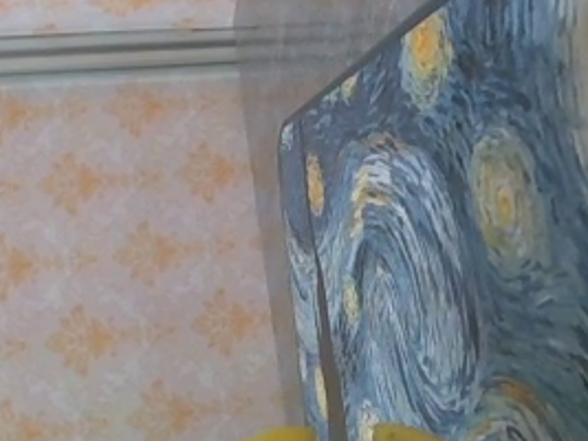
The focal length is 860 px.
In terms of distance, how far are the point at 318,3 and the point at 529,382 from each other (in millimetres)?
391

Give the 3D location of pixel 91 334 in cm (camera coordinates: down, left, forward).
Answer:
(9.6, 17.3, 76.3)

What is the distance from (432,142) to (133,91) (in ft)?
2.427

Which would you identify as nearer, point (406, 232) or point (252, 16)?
point (406, 232)

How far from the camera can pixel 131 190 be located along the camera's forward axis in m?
0.800

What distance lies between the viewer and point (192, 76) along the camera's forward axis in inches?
32.87

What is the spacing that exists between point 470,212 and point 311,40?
39.6 cm

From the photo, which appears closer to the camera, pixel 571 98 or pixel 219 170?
pixel 571 98

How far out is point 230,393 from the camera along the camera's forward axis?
2.517ft

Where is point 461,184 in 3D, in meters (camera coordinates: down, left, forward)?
(-0.005, -0.021, 0.106)

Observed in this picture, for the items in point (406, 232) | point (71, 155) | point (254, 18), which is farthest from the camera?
point (71, 155)

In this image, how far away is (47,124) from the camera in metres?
0.803

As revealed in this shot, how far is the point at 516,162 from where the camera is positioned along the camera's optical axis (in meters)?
0.092

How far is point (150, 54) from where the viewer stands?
0.813m

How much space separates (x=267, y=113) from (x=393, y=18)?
313mm

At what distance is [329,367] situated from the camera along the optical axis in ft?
0.571

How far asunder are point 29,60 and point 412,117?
0.734 m

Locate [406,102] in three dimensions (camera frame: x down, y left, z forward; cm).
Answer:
(-1.7, -1.6, 12.1)

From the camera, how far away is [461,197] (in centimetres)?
10.6

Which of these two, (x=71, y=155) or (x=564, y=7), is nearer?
(x=564, y=7)

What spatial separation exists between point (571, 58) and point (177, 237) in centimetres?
73.0

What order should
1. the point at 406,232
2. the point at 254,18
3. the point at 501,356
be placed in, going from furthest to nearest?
the point at 254,18
the point at 406,232
the point at 501,356

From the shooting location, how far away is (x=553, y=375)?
0.089 meters
